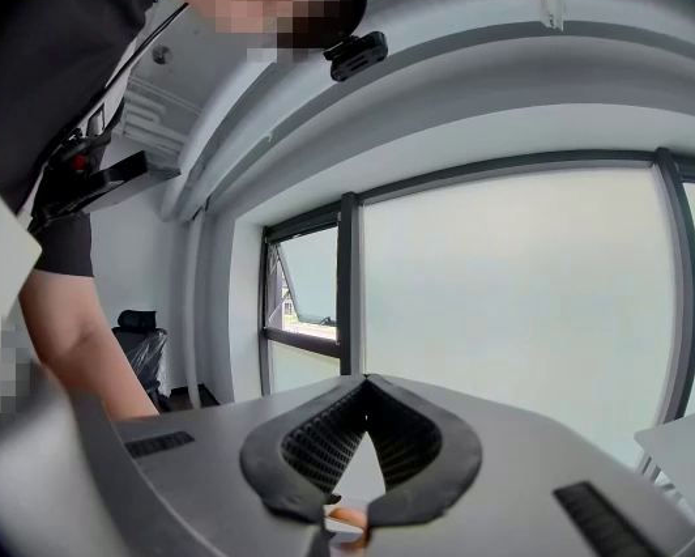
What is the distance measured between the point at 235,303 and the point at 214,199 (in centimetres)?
94.6

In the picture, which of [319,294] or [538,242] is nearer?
[538,242]

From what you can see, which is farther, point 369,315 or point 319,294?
point 319,294

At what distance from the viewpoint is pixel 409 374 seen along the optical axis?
2.887 ft

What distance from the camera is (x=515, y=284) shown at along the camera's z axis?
626 millimetres

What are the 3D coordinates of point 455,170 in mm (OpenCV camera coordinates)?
(461, -470, 717)

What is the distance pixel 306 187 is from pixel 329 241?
0.385 m

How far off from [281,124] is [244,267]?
1.017 metres

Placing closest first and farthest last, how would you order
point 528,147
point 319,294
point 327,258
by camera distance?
point 528,147 < point 327,258 < point 319,294

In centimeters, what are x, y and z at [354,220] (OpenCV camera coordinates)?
(3.6, -31.3, 103.5)

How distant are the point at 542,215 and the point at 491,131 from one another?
1.294 feet

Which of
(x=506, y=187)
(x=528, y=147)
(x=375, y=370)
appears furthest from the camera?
(x=375, y=370)

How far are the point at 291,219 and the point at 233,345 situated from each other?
103.1 centimetres

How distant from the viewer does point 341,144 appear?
757 mm

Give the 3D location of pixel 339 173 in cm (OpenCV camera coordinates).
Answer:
(-4.4, -48.0, 83.9)

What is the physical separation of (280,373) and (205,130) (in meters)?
1.660

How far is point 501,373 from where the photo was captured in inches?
24.88

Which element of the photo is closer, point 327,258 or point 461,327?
point 461,327

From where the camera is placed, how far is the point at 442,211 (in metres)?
0.819

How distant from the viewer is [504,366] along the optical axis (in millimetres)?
626

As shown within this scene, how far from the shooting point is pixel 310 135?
860mm

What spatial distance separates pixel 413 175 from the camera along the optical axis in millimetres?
823

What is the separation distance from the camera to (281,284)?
165.9cm
